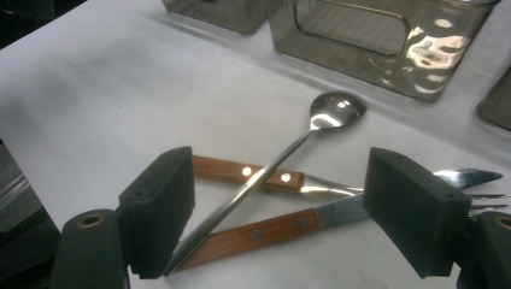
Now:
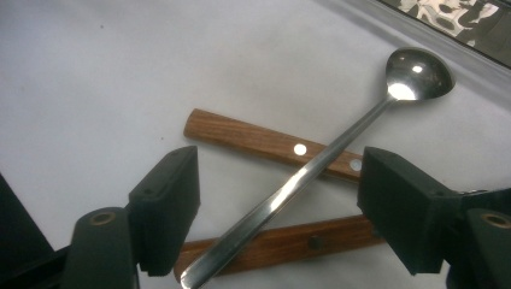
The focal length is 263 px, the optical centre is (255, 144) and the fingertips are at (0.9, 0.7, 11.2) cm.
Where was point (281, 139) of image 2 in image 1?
[234, 166]
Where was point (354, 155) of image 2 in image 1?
[284, 171]
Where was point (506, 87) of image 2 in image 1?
[409, 110]
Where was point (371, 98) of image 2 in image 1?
[304, 130]
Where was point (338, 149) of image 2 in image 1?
[273, 168]
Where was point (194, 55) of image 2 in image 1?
[180, 117]
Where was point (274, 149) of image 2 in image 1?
[228, 174]
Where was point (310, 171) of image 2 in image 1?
[252, 185]
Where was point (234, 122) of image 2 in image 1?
[202, 158]
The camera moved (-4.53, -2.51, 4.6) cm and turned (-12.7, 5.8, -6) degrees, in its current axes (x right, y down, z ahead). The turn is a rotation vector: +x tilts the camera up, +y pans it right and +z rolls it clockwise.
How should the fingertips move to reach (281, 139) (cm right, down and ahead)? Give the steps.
In image 1: (234, 166)
Lens distortion: small
Corrected for the turn = (234, 166) rotated by (12.7, -5.8, 6) degrees = (207, 104)
Disparity in x = 207 - 281 = -74 px
Pixels from centre = 207 - 255 = -48 px
Depth = (focal length * move right - pixels from centre * move ahead) / disparity = (263 * (-4.53) - (-48) * 4.6) / (-74) = (-1191.39 - (-220.8)) / (-74) = -970.59 / (-74) = 13.1 cm
Right of the camera = (x - centre x) * depth / focal length = (281 - 255) * 13.1 / 263 = 1.3 cm
Down from the camera = (y - centre y) * depth / focal length = (139 - 144) * 13.1 / 263 = -0.2 cm
From the fingertips = (right, down, depth) - fingertips = (1.3, -0.2, 13.1) - (0.9, 0.7, 11.2) = (0.4, -0.9, 1.9) cm
Would closing now pinch that exact spot? no
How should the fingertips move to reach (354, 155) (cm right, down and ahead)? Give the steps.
In image 1: (284, 171)
Lens distortion: small
Corrected for the turn = (284, 171) rotated by (12.7, -5.8, 6) degrees = (257, 114)
Disparity in x = 257 - 354 = -97 px
Pixels from centre = 257 - 255 = 2 px
Depth = (focal length * move right - pixels from centre * move ahead) / disparity = (263 * (-4.53) - 2 * 4.6) / (-97) = (-1191.39 - 9.2) / (-97) = -1200.59 / (-97) = 12.4 cm
Right of the camera = (x - centre x) * depth / focal length = (354 - 255) * 12.4 / 263 = 4.7 cm
Down from the camera = (y - centre y) * depth / focal length = (155 - 144) * 12.4 / 263 = 0.5 cm
From the fingertips = (right, down, depth) - fingertips = (4.7, 0.5, 12.4) - (0.9, 0.7, 11.2) = (3.8, -0.2, 1.2) cm
Would closing now pinch that exact spot? maybe
